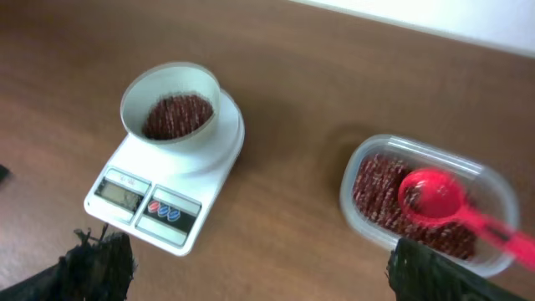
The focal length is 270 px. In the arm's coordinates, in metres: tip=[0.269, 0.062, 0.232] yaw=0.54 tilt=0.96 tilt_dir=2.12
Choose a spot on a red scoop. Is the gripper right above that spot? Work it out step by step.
Red scoop: pixel (439, 207)
Where the gripper would land: (270, 289)
Offset right in the picture ≈ 0.182 m
Offset up in the picture ≈ 0.075 m
Picture right, in the arm's axes = (cos(yaw), sin(yaw)) = (cos(0.54), sin(0.54)) = (0.858, 0.514)
Picture up, in the arm's axes = (-sin(yaw), cos(yaw)) = (-0.514, 0.858)
Move = offset right × picture right + offset up × picture up = 0.182 × (0.858, 0.514) + 0.075 × (-0.514, 0.858) = (0.118, 0.158) m
New position = tip + move = (0.269, 0.062) + (0.118, 0.158) = (0.387, 0.220) m
Length of the move = √(0.118² + 0.158²) = 0.197 m
Lined up (within 0.02 m)? 0.197 ≥ 0.02, so no
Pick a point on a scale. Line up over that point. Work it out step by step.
Scale: pixel (153, 193)
Where the gripper would land: (270, 289)
Offset right in the picture ≈ -0.148 m
Offset up in the picture ≈ 0.106 m
Picture right, in the arm's axes = (cos(yaw), sin(yaw)) = (cos(0.54), sin(0.54)) = (0.858, 0.514)
Picture up, in the arm's axes = (-sin(yaw), cos(yaw)) = (-0.514, 0.858)
Move = offset right × picture right + offset up × picture up = -0.148 × (0.858, 0.514) + 0.106 × (-0.514, 0.858) = (-0.181, 0.015) m
New position = tip + move = (0.269, 0.062) + (-0.181, 0.015) = (0.088, 0.077) m
Length of the move = √((-0.181)² + 0.015²) = 0.182 m
Lined up to begin with (within 0.02 m)? 0.182 ≥ 0.02, so no
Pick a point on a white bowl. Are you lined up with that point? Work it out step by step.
White bowl: pixel (175, 79)
Where the gripper would land: (270, 289)
Offset right in the picture ≈ -0.126 m
Offset up in the picture ≈ 0.251 m
Picture right, in the arm's axes = (cos(yaw), sin(yaw)) = (cos(0.54), sin(0.54)) = (0.858, 0.514)
Picture up, in the arm's axes = (-sin(yaw), cos(yaw)) = (-0.514, 0.858)
Move = offset right × picture right + offset up × picture up = -0.126 × (0.858, 0.514) + 0.251 × (-0.514, 0.858) = (-0.237, 0.151) m
New position = tip + move = (0.269, 0.062) + (-0.237, 0.151) = (0.032, 0.213) m
Length of the move = √((-0.237)² + 0.151²) = 0.281 m
Lined up (within 0.02 m)? 0.281 ≥ 0.02, so no
